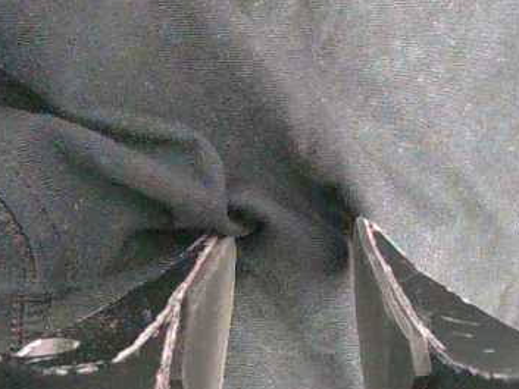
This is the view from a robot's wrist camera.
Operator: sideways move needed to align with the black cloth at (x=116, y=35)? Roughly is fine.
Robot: 0.04 metres left
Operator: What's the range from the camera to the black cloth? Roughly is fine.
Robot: 0.13 metres
